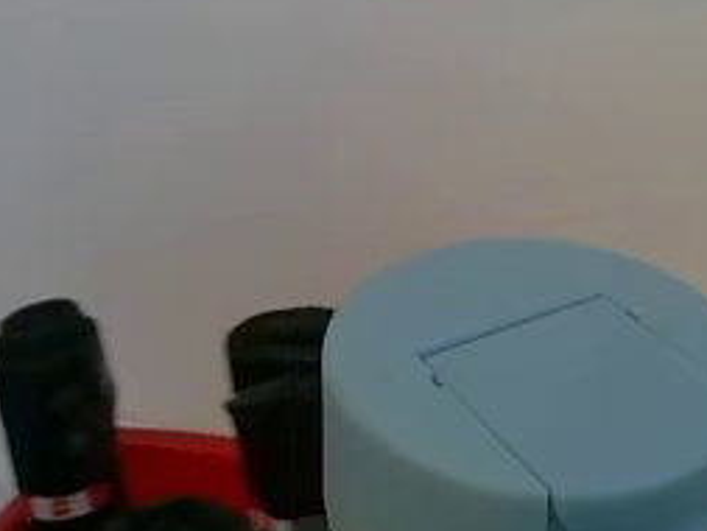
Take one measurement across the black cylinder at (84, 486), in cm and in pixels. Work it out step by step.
Real size ~ 3.3 cm
Endpoints: (28, 499), (120, 478)
Apparent size = sqrt((120 - 28)**2 + (499 - 478)**2) = 94 px
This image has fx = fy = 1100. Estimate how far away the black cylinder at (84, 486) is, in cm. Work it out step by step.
Distance from the camera = focal length * real size / apparent size = 1100 * 3.3 / 94 = 38.6 cm
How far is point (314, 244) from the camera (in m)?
0.55
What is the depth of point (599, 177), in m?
0.50
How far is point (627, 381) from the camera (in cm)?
11.4
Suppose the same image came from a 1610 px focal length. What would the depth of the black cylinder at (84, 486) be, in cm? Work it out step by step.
Distance from the camera = focal length * real size / apparent size = 1610 * 3.3 / 94 = 56.5 cm
